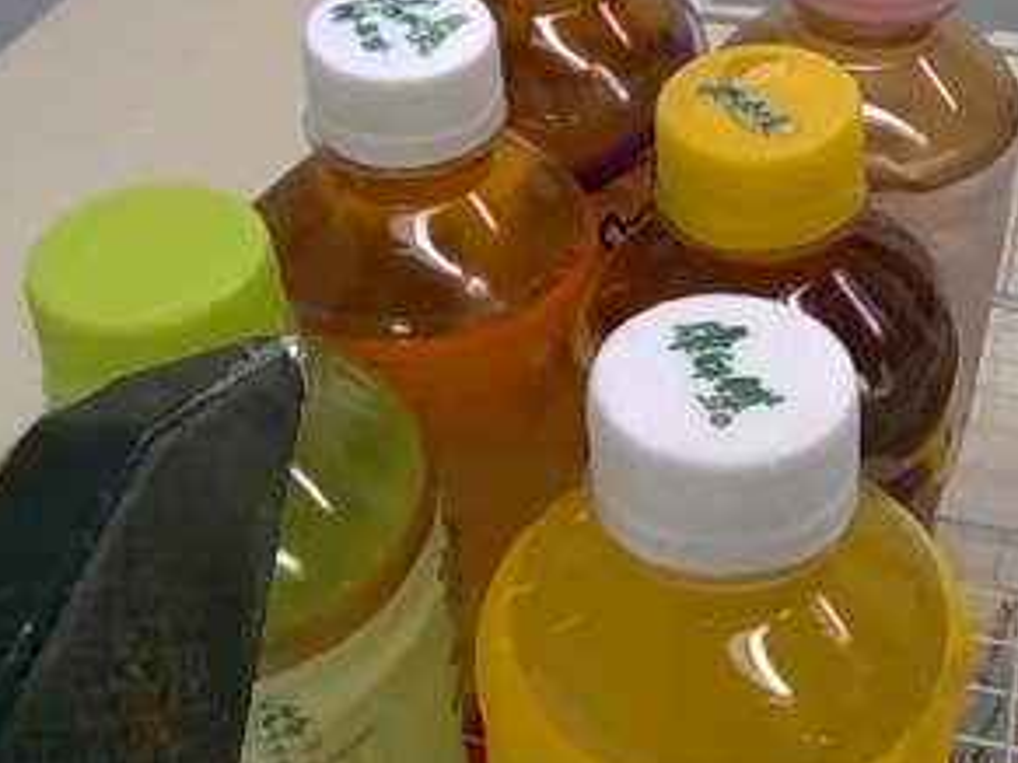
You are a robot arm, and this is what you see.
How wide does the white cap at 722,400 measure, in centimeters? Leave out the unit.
2.9
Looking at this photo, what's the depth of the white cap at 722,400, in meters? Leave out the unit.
0.151
